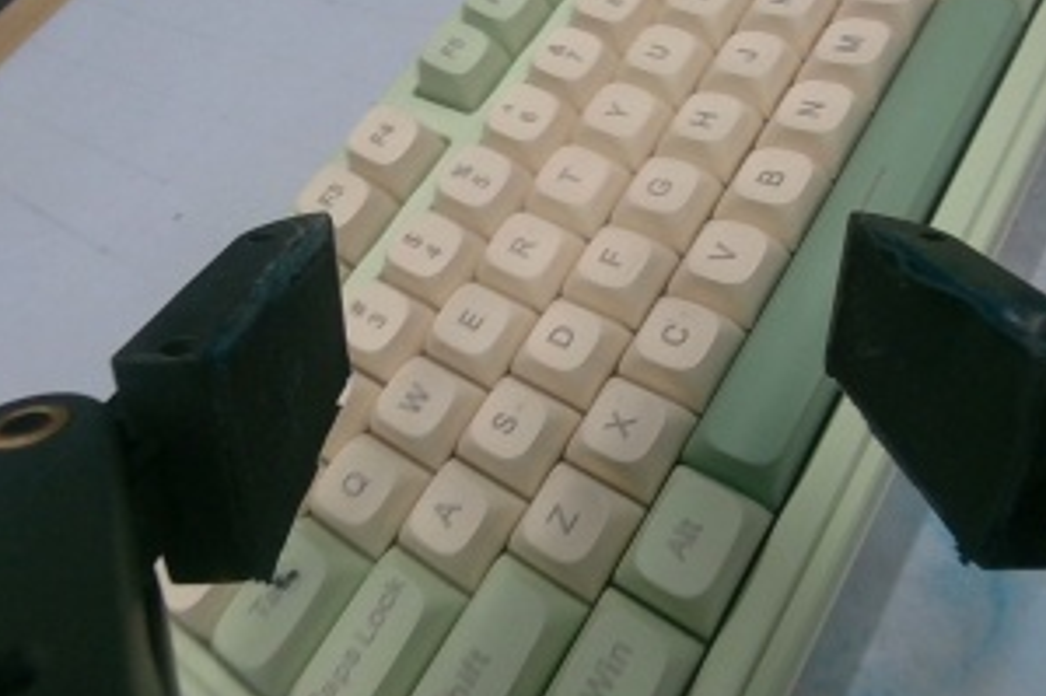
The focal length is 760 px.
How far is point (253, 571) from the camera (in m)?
0.08
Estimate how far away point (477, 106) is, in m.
0.18
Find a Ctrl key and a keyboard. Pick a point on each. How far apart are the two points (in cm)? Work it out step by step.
Ctrl key: at (376, 652), depth ~ 12.3 cm
Keyboard: at (725, 68), depth ~ 16.3 cm
Difference across the image ~ 12.7 cm
Depth difference = 16.3 - 12.3 = 4.0 cm
Distance = sqrt(difference across the image**2 + depth difference**2) = sqrt(12.7**2 + 4.0**2) = 13.3 cm
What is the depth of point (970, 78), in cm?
14.6
